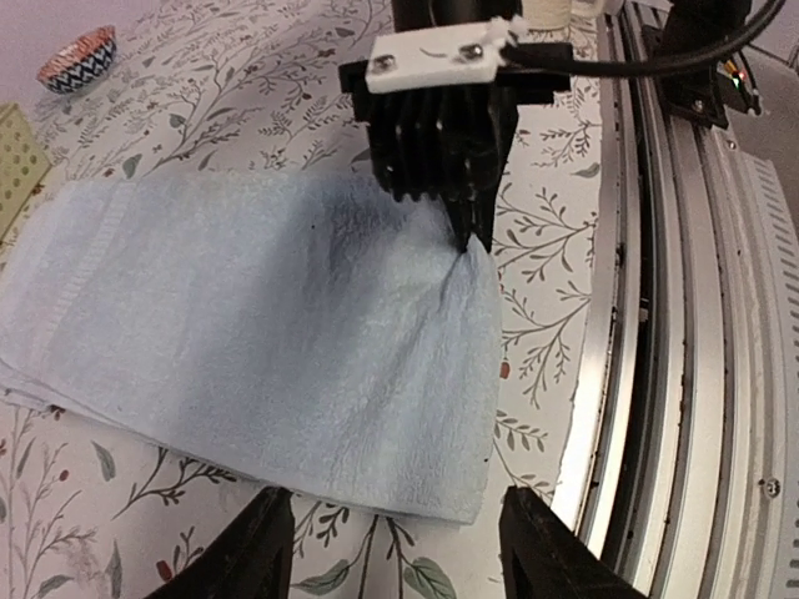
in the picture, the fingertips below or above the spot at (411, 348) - below
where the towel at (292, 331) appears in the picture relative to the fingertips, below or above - above
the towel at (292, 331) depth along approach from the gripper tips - 0.12 m
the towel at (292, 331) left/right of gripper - left
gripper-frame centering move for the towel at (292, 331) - 0.05 m left / 0.02 m down
